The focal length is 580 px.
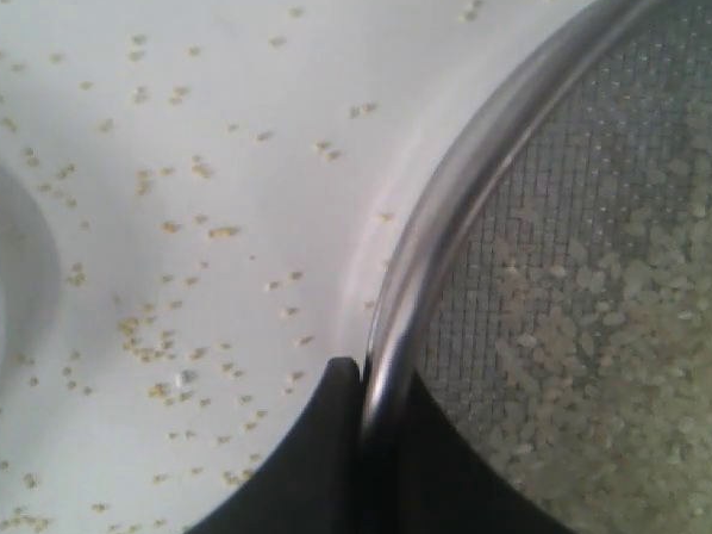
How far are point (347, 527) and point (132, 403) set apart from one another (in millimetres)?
81

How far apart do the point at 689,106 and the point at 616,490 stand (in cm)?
8.6

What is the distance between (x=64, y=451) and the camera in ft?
0.430

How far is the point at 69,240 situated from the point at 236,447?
0.191 feet

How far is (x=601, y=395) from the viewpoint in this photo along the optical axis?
0.132m

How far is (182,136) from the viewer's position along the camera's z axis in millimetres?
121

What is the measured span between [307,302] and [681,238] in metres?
0.082

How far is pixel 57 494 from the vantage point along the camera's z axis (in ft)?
0.436

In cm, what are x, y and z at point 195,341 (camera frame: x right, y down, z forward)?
(-3.5, 1.6, 13.0)

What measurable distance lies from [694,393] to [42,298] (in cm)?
14.3

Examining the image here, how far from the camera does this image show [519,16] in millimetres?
124

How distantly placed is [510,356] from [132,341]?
0.082m

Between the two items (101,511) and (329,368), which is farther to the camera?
(101,511)

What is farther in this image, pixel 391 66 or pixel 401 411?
pixel 391 66

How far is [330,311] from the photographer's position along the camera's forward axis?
0.133m

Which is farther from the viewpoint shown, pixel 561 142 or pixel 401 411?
pixel 561 142

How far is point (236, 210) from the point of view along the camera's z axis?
0.412 feet

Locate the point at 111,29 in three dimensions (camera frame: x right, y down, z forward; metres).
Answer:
(-0.048, -0.047, 0.115)

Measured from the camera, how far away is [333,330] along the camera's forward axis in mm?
134

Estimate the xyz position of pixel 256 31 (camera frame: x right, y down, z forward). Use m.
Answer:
(-0.020, -0.048, 0.119)

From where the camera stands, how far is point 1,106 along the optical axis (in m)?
0.116
